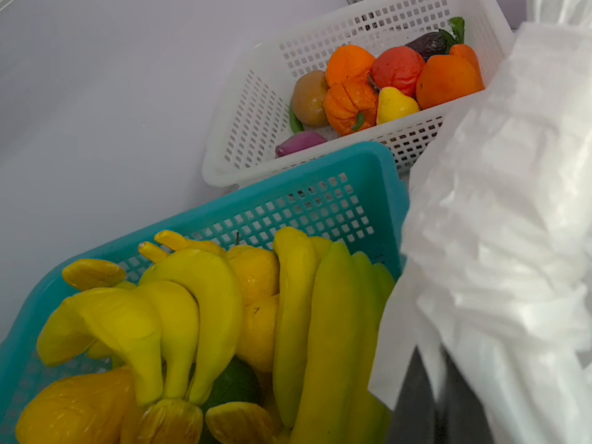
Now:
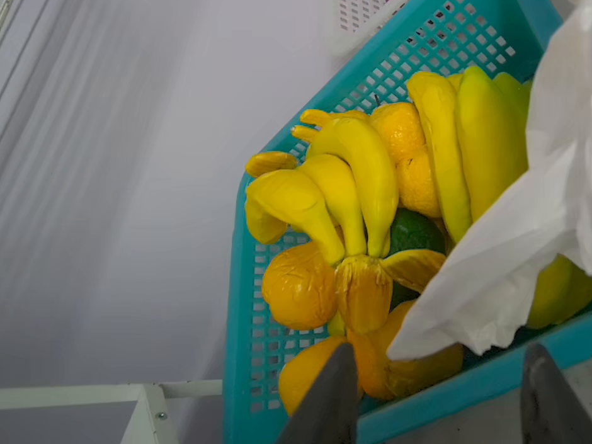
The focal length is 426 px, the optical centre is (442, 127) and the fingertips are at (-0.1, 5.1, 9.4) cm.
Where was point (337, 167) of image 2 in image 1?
[183, 300]
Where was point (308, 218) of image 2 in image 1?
[138, 349]
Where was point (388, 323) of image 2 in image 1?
out of view
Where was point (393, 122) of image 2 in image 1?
[250, 267]
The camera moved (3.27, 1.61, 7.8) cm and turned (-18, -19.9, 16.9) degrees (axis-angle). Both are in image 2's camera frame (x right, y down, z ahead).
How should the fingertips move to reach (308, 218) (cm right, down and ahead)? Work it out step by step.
In image 1: (138, 349)
Lens distortion: small, but non-square pixels can throw off triangulation
Estimated depth ≈ 27.4 cm
Right of the camera ≈ -8.6 cm
Down from the camera ≈ 5.5 cm
From the fingertips = (right, down, depth) − fingertips = (-8.6, 5.5, 27.4) − (-0.1, 5.1, 9.4) = (-8.5, 0.4, 18.0) cm
Between the fingers? no
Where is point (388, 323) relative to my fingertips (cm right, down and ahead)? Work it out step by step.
In image 1: out of view, so can't triangulate
Estimated depth ≈ 27.2 cm
Right of the camera ≈ -3.4 cm
Down from the camera ≈ 11.7 cm
From the fingertips = (right, down, depth) − fingertips = (-3.4, 11.7, 27.2) − (-0.1, 5.1, 9.4) = (-3.3, 6.6, 17.8) cm
Between the fingers? no
